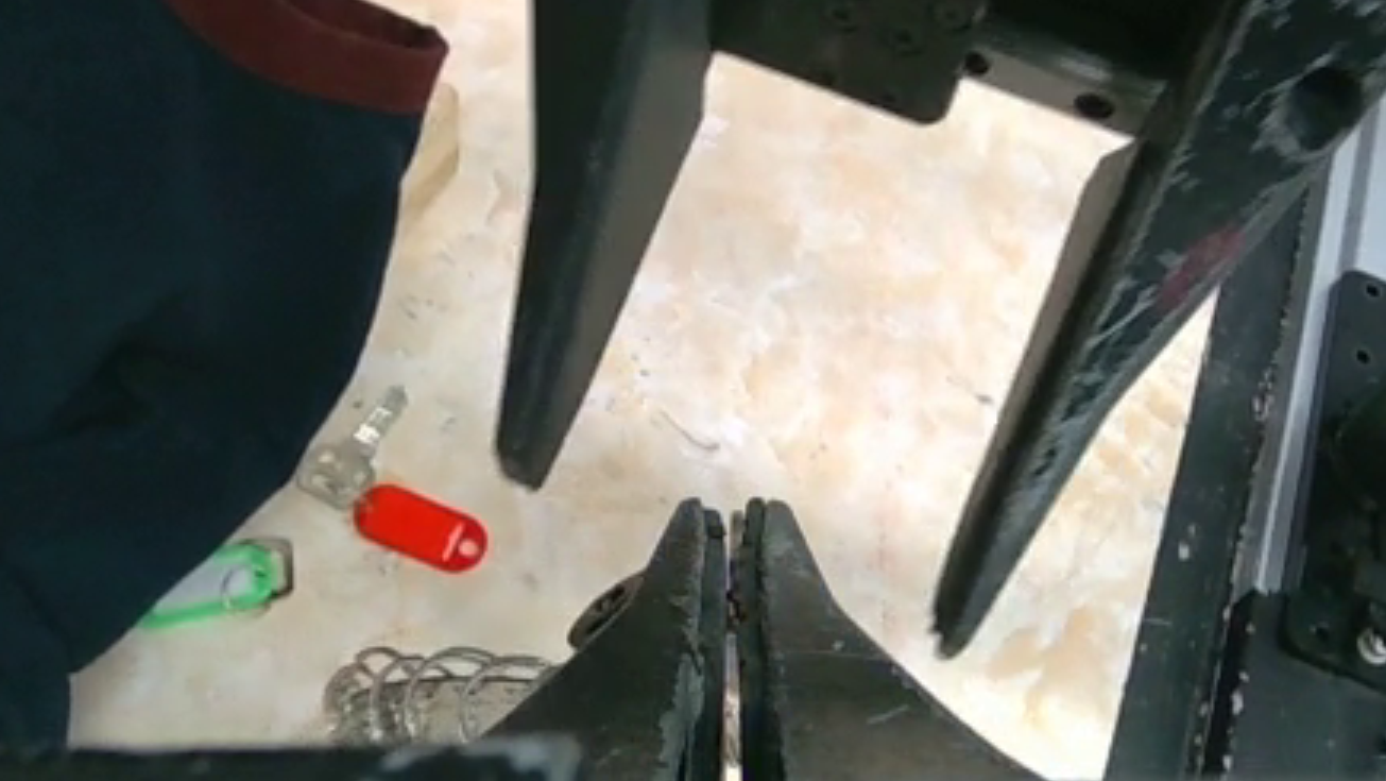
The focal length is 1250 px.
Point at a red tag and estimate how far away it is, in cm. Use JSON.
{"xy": [438, 533], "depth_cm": 44.2}
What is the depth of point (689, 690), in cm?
9.0
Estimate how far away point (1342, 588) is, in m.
0.491
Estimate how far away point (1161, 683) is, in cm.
48.8
